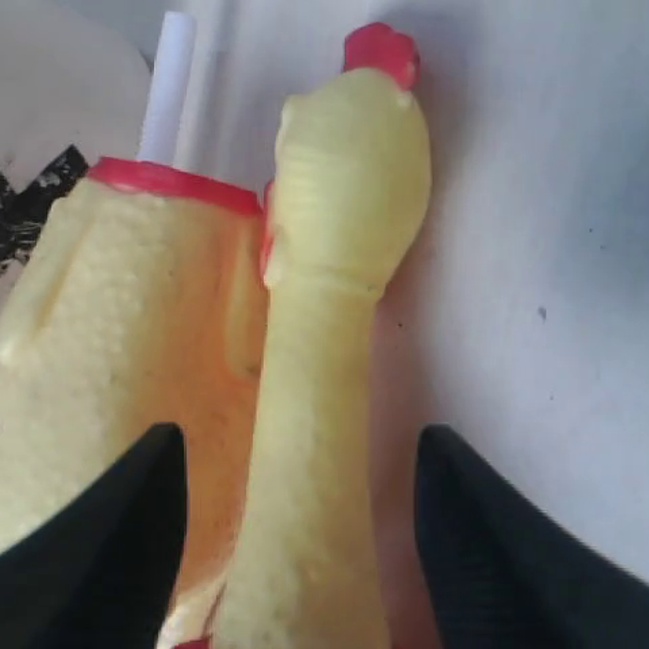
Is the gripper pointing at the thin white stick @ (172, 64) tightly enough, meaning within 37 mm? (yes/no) No
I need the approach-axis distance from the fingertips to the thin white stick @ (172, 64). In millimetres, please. 136
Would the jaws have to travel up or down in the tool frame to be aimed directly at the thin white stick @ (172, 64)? up
